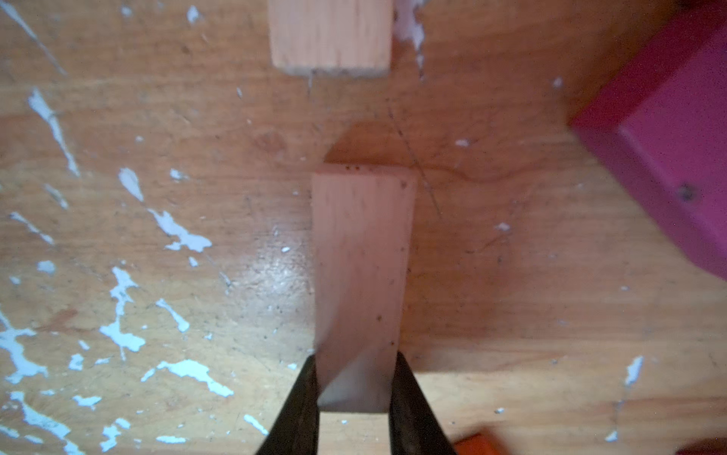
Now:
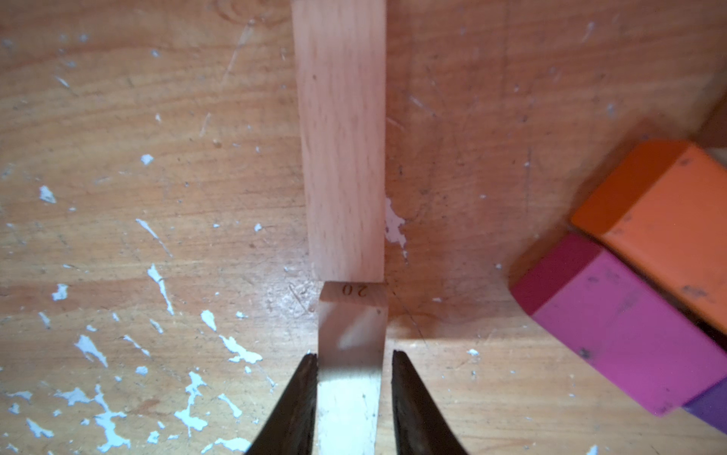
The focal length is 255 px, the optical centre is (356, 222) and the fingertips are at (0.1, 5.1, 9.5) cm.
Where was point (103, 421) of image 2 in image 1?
[7, 342]
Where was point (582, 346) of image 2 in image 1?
[685, 179]
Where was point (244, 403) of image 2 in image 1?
[192, 312]
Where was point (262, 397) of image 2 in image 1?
[215, 302]
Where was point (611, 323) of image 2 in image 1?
out of view
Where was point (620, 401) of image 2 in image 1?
[685, 296]
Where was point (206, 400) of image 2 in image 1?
[140, 309]
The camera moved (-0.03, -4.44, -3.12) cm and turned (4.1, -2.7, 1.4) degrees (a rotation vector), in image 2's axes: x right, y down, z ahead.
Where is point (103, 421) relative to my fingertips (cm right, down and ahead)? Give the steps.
Match in image 1: (7, 342)
Lens distortion: small
With the camera's turn undone = (7, 342) rotated by (-4.1, 2.7, -1.4) degrees = (31, 365)
Disparity in x = 31 − 103 = -72 px
Pixels from centre = 31 − 356 = -325 px
Depth = (focal length × move right − pixels from centre × move ahead) / disparity = (255 × (-0.03) − (-325) × (-3.12)) / (-72) = (-7.65 − 1014) / (-72) = -1021.65 / (-72) = 14.2 cm
Right of the camera ≈ -14.1 cm
Down from the camera ≈ 10.4 cm
Offset = (right, down, depth) − fingertips = (-14.1, 10.4, 14.2) − (0.1, 5.1, 9.5) = (-14.2, 5.3, 4.7) cm
Is that point where the fingertips would close? no
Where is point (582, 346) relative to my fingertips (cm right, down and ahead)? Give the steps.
Match in image 1: (685, 179)
Lens distortion: small
With the camera's turn undone = (685, 179) rotated by (-4.1, 2.7, -1.4) degrees = (714, 187)
Disparity in y = 187 − 346 = -159 px
Pixels from centre = 187 − 222 = -35 px
Depth = (focal length × move down − pixels from centre × move ahead) / disparity = (255 × (-4.44) − (-35) × (-3.12)) / (-159) = (-1132.2 − 109.2) / (-159) = -1241.4 / (-159) = 7.8 cm
Right of the camera ≈ 7.0 cm
Down from the camera ≈ 3.5 cm
Offset = (right, down, depth) − fingertips = (7.0, 3.5, 7.8) − (0.1, 5.1, 9.5) = (6.9, -1.6, -1.7) cm
Is that point where the fingertips would close? no
